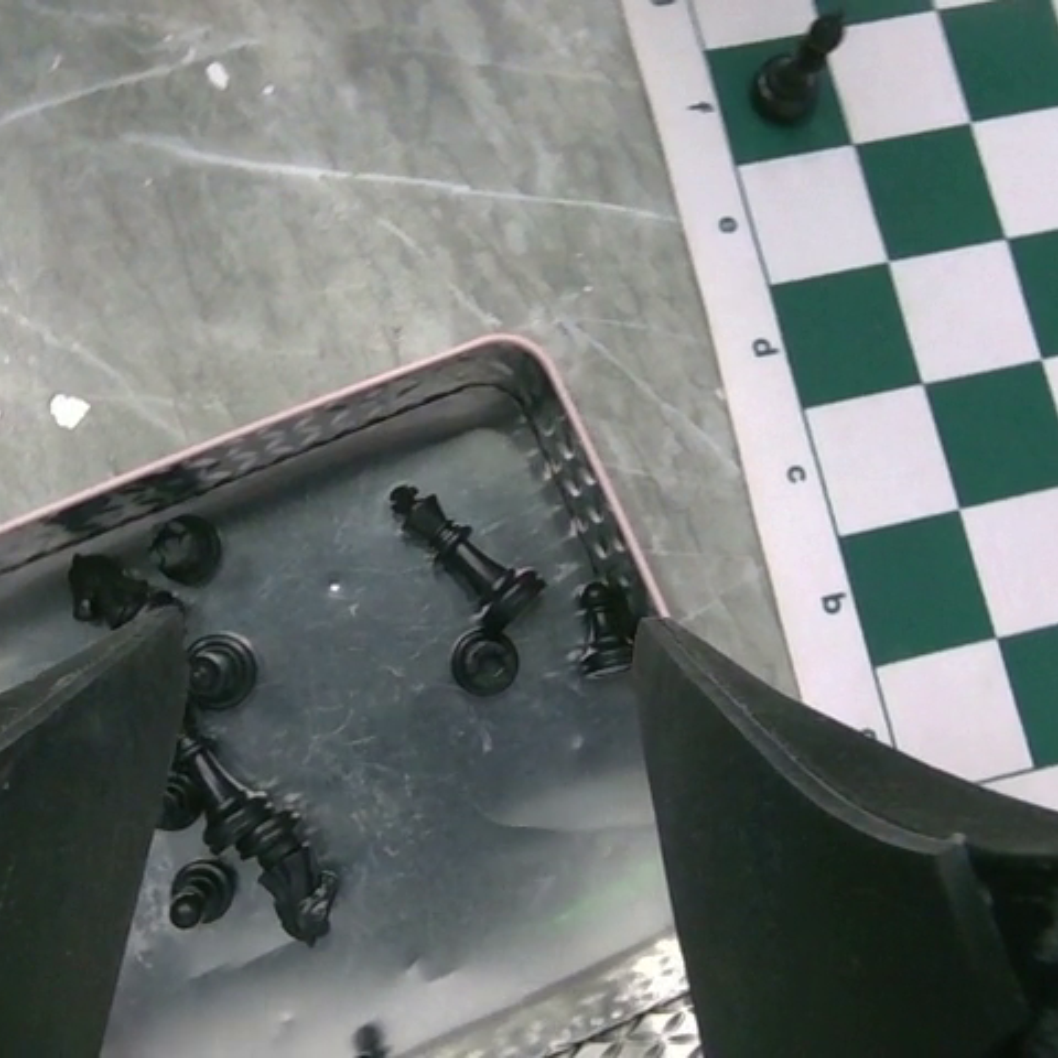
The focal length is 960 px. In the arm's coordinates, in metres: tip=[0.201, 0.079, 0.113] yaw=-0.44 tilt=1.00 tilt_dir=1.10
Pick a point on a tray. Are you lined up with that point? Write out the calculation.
Tray: at (472, 799)
Going straight down, the gripper lands at: (402, 645)
Offset right in the picture: about 0.018 m
Offset up in the picture: about -0.041 m
Picture right, in the arm's axes = (cos(yaw), sin(yaw)) = (cos(-0.44), sin(-0.44)) = (0.905, -0.426)
Picture up, in the arm's axes = (-sin(yaw), cos(yaw)) = (0.426, 0.905)
Move = offset right * picture right + offset up * picture up = 0.018 * (0.905, -0.426) + (-0.041) * (0.426, 0.905) = (-0.001, -0.045) m
New position = tip + move = (0.201, 0.079) + (-0.001, -0.045) = (0.200, 0.034) m
Distance to move = sqrt((-0.001)^2 + (-0.045)^2) = 0.045 m
Lined up (within 0.02 m)? 0.045 >= 0.02, so no
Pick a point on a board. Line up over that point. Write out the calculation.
Board: at (1023, 258)
Going straight down, the gripper lands at: (402, 645)
Offset right in the picture: about 0.182 m
Offset up in the picture: about 0.112 m
Picture right, in the arm's axes = (cos(yaw), sin(yaw)) = (cos(-0.44), sin(-0.44)) = (0.905, -0.426)
Picture up, in the arm's axes = (-sin(yaw), cos(yaw)) = (0.426, 0.905)
Move = offset right * picture right + offset up * picture up = 0.182 * (0.905, -0.426) + 0.112 * (0.426, 0.905) = (0.212, 0.024) m
New position = tip + move = (0.201, 0.079) + (0.212, 0.024) = (0.413, 0.103) m
Distance to move = sqrt(0.212^2 + 0.024^2) = 0.213 m
Already lined up (within 0.02 m)? 0.213 >= 0.02, so no
